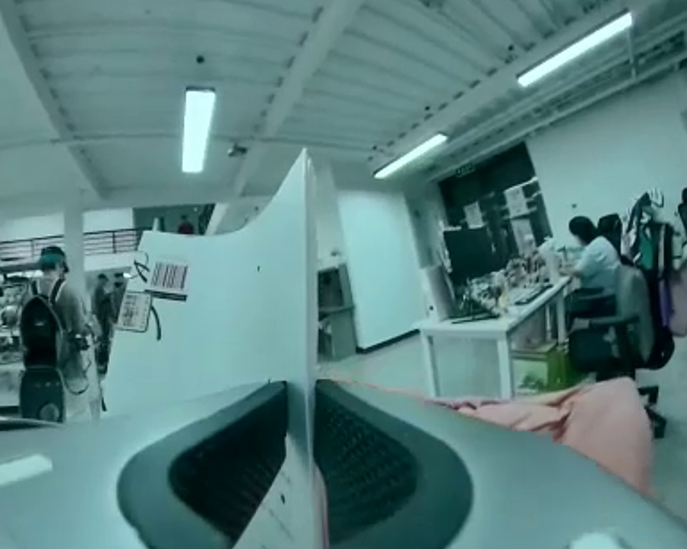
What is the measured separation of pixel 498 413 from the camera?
17.59 inches

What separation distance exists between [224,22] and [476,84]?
8.723 feet

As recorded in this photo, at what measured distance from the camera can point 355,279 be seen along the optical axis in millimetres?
3674

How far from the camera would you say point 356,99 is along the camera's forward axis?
248.9 cm

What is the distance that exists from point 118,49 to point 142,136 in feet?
3.49

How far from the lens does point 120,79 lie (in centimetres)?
135.3

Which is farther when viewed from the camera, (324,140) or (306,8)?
(324,140)

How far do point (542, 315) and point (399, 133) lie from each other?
9.179 ft

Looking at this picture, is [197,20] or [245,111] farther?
[245,111]

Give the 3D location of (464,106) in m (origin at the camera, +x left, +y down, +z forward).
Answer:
(-1.449, -1.909, 2.731)

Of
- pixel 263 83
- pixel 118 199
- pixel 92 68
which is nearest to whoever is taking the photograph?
pixel 92 68

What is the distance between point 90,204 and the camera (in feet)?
9.08

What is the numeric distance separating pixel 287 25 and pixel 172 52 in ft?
2.80

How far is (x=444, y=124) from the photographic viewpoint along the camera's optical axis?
117.76 inches

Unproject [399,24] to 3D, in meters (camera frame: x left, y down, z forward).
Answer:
(-0.496, -1.904, 1.610)

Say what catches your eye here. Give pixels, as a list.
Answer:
- pink cushion (578,417)
- cover (224,322)

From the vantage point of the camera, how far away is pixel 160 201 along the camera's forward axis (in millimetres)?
3258

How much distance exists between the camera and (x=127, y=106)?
5.391ft
